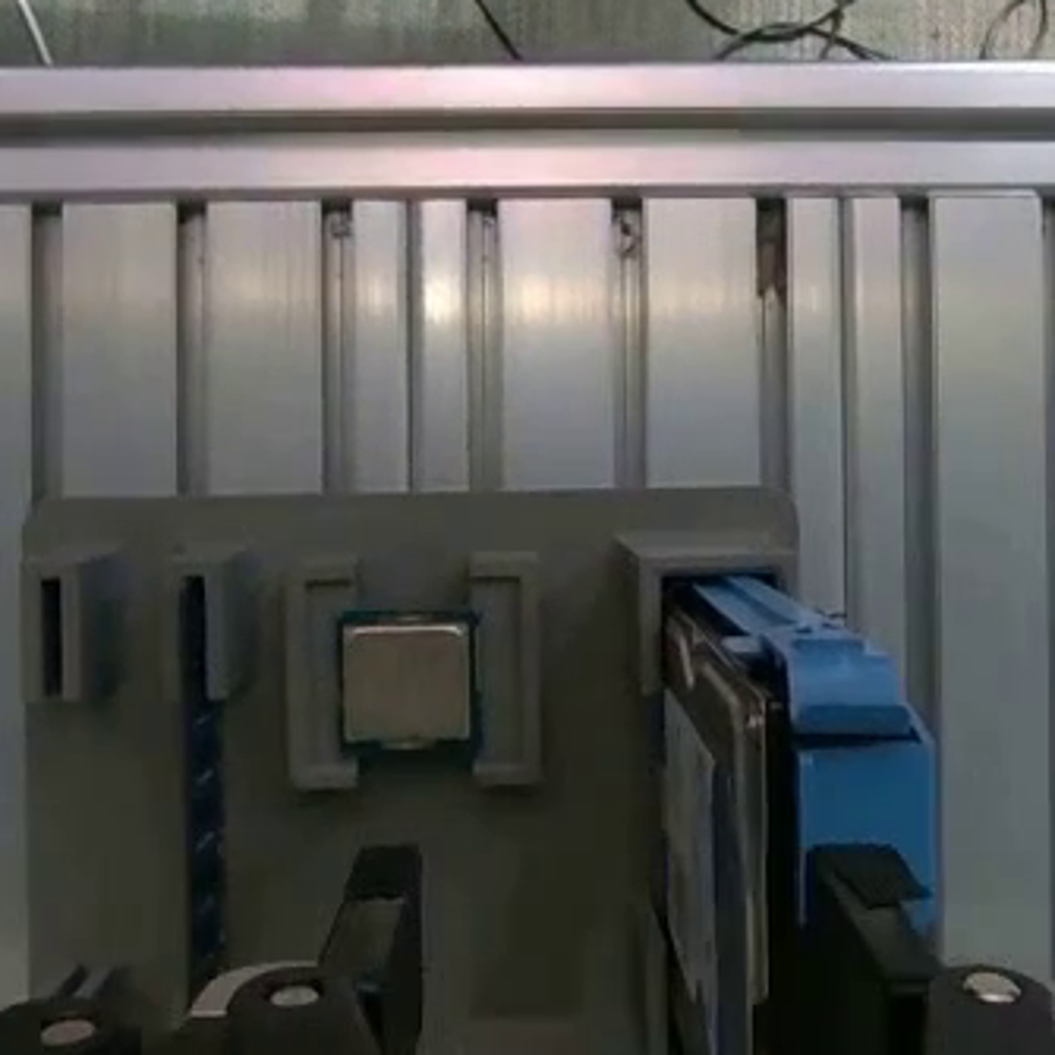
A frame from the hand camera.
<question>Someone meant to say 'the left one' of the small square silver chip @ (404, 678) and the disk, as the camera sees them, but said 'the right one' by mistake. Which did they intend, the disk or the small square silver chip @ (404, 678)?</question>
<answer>the small square silver chip</answer>
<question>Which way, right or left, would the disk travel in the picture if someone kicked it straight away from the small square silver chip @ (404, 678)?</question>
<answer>right</answer>
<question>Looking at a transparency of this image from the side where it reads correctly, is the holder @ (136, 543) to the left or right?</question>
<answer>left</answer>
